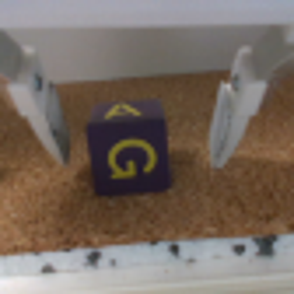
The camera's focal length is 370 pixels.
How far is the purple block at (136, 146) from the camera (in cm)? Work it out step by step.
Real span ≈ 3.2 cm
Edge pixels: (92, 150), (166, 144)
Span in the image = √((166 − 92)² + (150 − 144)²) = 74 px
Distance = focal length × real span ÷ span in the image = 370 × 3.2 ÷ 74 = 16.0 cm
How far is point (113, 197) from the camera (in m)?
0.17
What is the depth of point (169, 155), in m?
0.21
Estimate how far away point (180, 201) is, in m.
0.16
